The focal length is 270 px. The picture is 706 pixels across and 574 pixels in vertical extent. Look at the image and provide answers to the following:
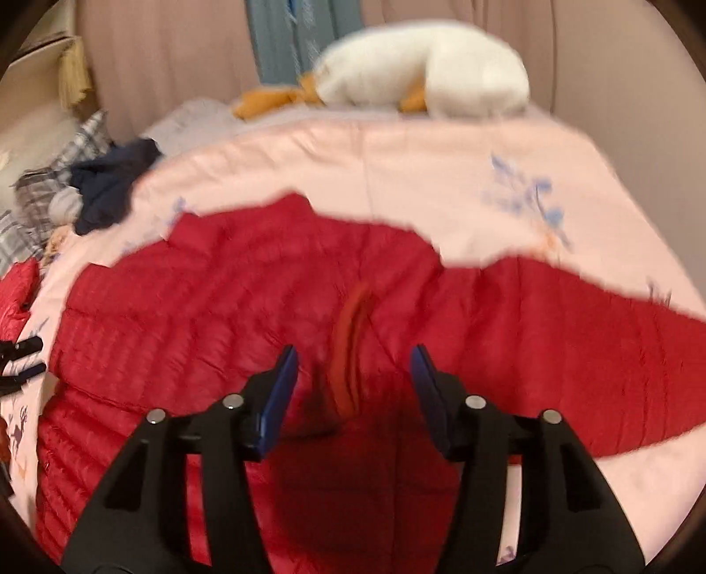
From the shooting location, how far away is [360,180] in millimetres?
366

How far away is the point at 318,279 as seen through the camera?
0.204 m

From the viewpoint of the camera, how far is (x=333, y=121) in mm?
420

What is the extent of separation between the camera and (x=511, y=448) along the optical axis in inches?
2.43

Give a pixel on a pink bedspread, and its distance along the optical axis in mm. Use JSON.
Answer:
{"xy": [397, 168], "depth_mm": 379}

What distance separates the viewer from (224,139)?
0.447 meters

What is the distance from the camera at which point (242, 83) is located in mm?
882

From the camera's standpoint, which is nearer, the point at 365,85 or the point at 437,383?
the point at 437,383

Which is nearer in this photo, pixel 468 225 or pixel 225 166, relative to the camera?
pixel 468 225

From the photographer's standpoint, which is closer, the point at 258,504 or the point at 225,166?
the point at 258,504

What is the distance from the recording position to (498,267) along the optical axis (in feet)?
0.595

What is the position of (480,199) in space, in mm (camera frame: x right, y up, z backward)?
(159, 102, -306)

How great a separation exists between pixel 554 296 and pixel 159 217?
582 mm

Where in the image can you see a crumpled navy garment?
(110, 186)

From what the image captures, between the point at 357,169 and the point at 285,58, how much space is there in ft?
2.975

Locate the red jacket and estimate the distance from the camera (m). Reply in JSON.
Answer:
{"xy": [199, 300], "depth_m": 0.209}

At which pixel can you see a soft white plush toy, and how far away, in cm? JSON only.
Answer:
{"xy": [424, 71], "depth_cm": 38.9}

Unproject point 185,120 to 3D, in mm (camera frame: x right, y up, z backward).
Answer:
(-725, 688, -850)

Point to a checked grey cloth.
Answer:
(84, 146)

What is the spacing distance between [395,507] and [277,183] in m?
0.423

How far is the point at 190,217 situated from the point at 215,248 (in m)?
0.090

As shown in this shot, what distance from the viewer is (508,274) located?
172 mm
